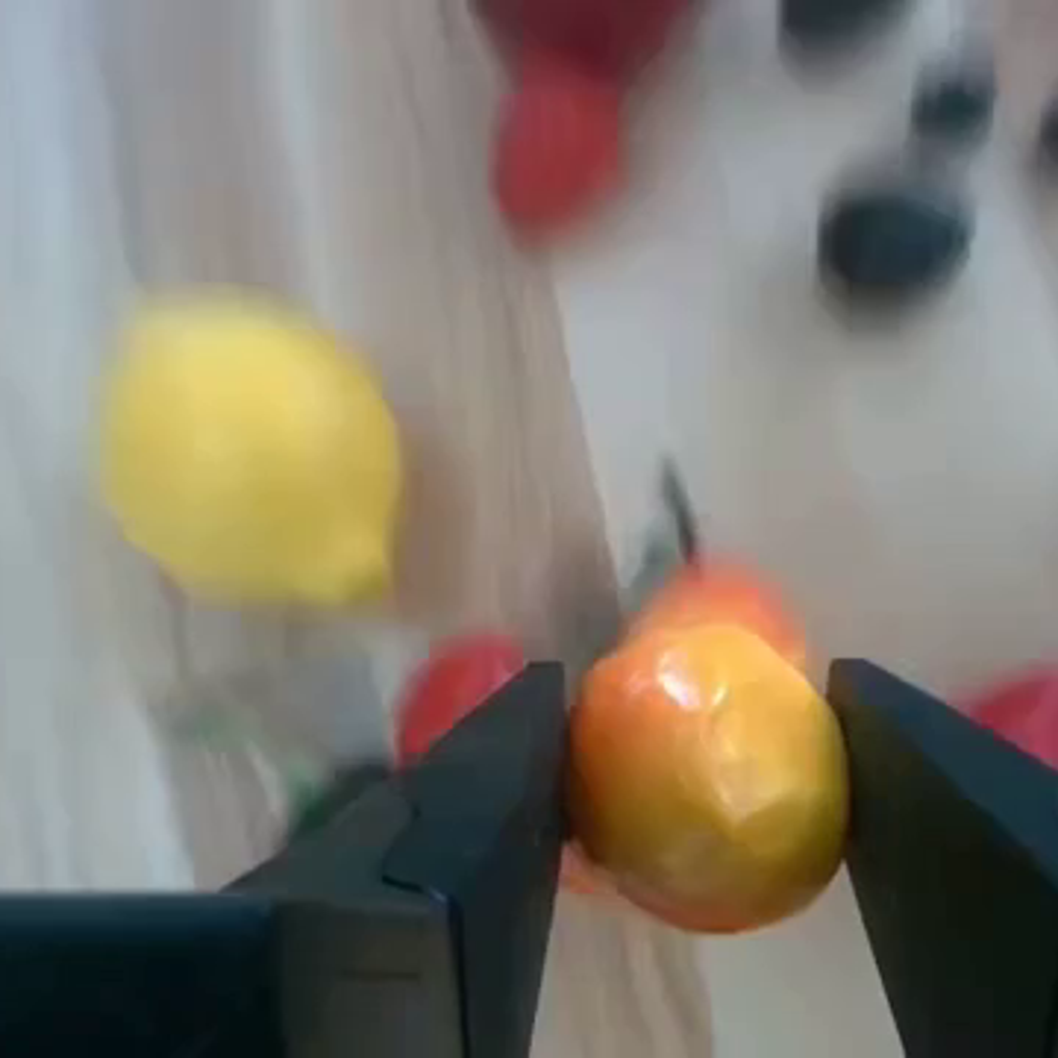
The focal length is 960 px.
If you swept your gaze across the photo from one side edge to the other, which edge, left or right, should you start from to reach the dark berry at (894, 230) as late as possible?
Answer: left
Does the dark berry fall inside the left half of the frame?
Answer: no
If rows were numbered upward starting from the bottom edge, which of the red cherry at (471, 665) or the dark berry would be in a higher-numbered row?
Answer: the dark berry
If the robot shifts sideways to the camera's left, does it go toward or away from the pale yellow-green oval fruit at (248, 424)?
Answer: toward
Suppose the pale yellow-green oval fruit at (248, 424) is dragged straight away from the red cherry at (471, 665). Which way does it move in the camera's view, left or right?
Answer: left
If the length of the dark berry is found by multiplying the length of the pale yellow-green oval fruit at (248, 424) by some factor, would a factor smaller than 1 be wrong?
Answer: no
